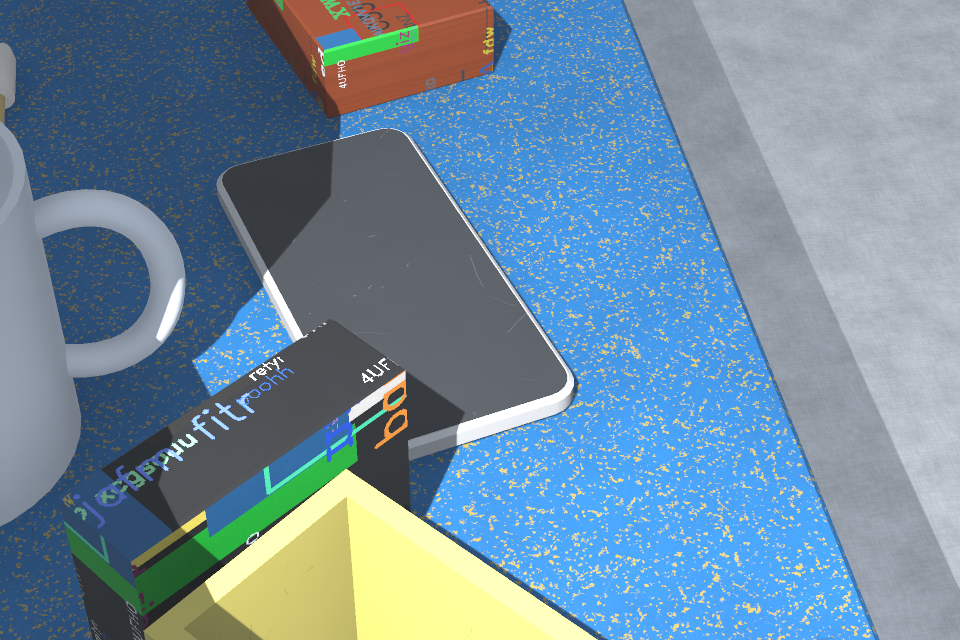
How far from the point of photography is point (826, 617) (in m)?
0.460

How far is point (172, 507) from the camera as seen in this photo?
1.304ft

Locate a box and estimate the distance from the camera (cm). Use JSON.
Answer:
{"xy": [234, 475], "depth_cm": 40.5}

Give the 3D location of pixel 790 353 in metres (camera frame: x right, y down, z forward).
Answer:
(0.315, 0.034, 1.746)

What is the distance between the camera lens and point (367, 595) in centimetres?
41.8

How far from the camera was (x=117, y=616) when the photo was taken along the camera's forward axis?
414 mm

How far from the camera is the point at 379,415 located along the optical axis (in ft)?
1.423

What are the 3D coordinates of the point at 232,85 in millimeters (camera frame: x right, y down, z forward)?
(-92, -87, 641)

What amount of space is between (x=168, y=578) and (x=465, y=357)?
5.80 inches

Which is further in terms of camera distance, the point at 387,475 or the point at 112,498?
the point at 387,475

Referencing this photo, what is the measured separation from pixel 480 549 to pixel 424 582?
0.275 feet

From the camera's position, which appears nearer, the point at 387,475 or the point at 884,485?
the point at 387,475

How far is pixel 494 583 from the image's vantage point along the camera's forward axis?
0.379 metres

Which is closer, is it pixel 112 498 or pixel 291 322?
pixel 112 498

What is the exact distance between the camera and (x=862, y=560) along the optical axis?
1548 millimetres

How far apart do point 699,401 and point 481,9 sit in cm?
18.6

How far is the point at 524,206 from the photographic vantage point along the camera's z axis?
1.930 feet

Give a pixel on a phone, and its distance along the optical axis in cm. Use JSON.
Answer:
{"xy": [397, 282], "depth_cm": 54.7}
